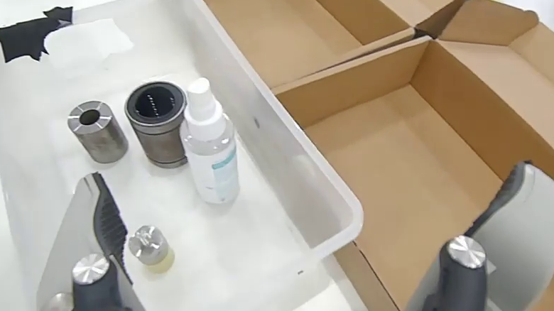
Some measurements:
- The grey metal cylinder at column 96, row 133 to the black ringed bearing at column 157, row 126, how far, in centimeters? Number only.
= 6.3
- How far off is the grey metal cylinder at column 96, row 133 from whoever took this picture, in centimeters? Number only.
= 29.6
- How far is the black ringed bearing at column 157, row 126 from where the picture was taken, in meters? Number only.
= 0.279
